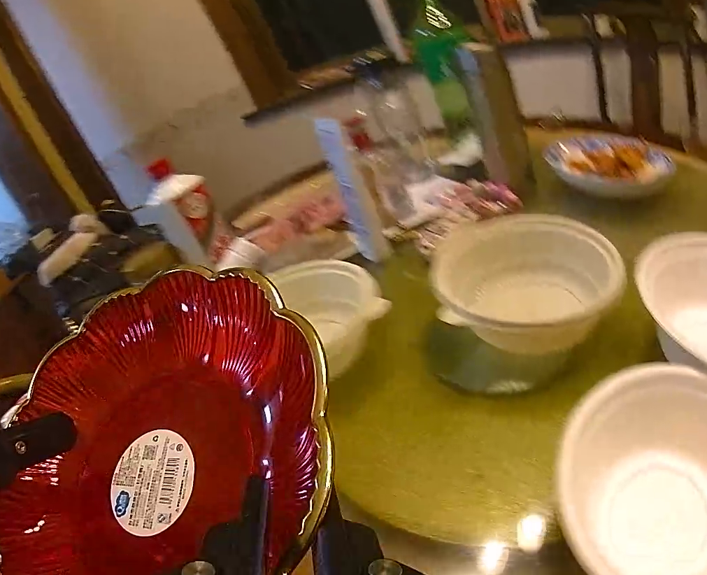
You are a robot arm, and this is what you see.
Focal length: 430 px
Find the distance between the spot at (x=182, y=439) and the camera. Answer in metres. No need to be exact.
Around 0.15 metres.
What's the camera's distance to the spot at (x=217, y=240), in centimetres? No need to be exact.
Around 53 centimetres.
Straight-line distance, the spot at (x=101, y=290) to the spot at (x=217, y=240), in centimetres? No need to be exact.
Around 28 centimetres.
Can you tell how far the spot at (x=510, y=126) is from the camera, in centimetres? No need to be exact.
Around 48 centimetres.
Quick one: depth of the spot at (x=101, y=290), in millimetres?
Around 635 millimetres.
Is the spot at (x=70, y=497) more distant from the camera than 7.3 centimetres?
Yes.
